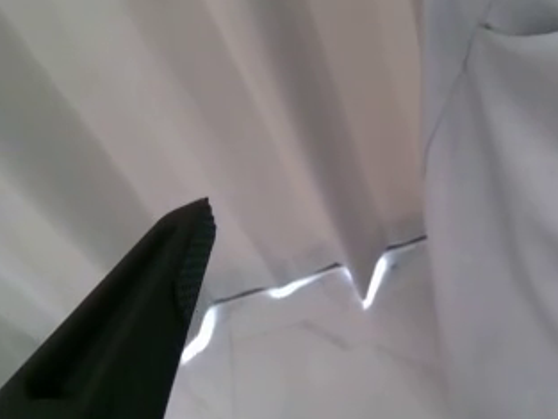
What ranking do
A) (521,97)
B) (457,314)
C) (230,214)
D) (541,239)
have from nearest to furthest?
(521,97)
(541,239)
(457,314)
(230,214)

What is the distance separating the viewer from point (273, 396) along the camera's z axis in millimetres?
1202

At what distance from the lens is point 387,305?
4.104 feet

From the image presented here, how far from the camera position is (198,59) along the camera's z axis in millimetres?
925

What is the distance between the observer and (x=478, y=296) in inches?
16.84

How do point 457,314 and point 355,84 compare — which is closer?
point 457,314

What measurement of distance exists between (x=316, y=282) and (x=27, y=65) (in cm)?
72.3

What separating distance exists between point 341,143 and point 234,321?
53.6 cm

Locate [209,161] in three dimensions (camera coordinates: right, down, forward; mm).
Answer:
(-117, -85, 1082)

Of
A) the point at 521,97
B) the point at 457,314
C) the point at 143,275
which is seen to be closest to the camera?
the point at 143,275

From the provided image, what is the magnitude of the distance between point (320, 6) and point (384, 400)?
731 mm

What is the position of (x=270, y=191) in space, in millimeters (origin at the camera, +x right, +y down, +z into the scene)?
(-11, -33, 1139)

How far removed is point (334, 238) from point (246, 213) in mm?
183

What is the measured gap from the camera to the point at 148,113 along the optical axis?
1.004 metres

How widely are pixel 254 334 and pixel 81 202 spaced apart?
0.480 meters

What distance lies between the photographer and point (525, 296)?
1.272 ft

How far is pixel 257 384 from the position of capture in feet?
4.052

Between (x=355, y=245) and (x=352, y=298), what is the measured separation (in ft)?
0.548

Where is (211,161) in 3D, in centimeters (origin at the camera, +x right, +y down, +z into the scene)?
(-11.4, -8.5, 108.2)

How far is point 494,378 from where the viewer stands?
49.6 centimetres

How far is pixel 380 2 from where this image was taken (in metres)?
0.871

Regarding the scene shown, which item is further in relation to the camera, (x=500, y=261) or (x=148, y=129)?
(x=148, y=129)

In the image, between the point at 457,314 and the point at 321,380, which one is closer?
the point at 457,314
